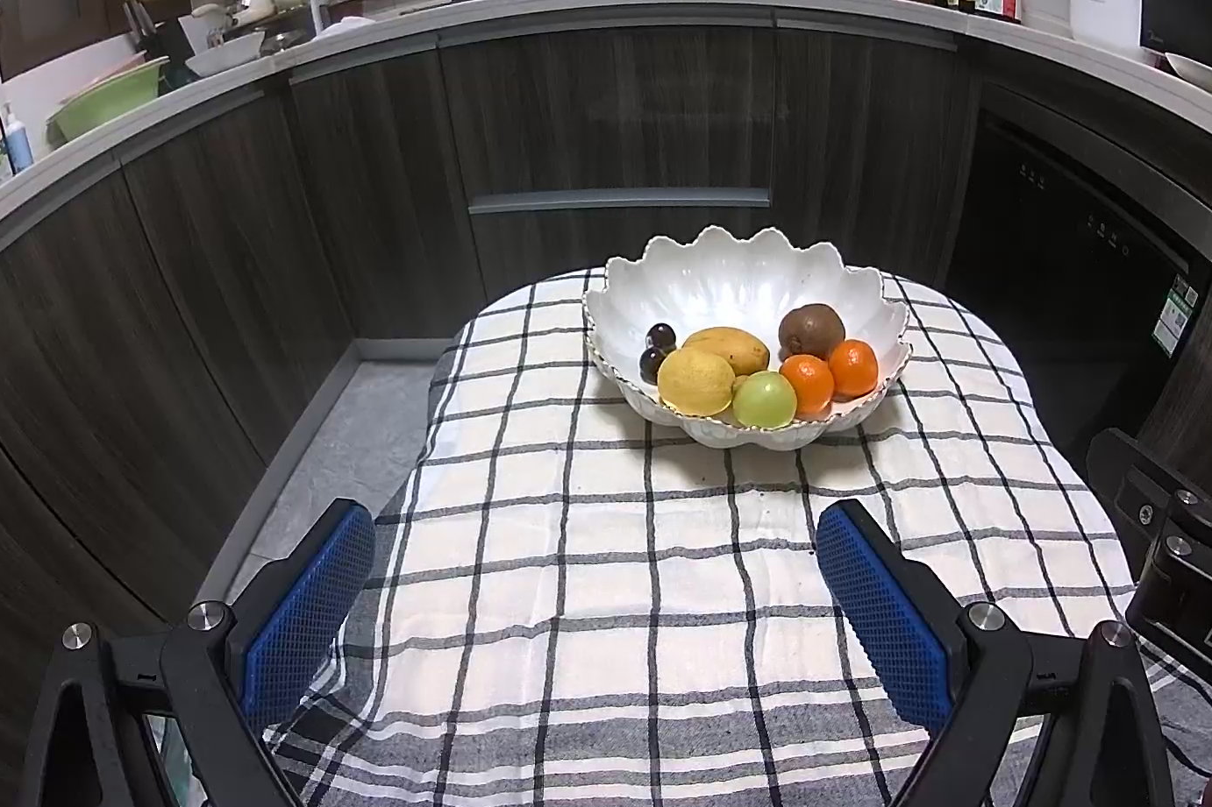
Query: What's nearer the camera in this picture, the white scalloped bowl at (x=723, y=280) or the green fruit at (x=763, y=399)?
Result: green fruit
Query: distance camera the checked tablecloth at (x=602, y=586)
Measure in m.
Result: 0.321
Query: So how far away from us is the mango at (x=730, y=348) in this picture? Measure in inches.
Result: 17.3
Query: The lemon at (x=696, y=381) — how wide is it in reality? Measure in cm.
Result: 6.0
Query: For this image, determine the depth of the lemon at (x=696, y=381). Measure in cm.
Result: 39.7
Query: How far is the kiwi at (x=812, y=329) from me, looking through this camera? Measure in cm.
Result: 43.5
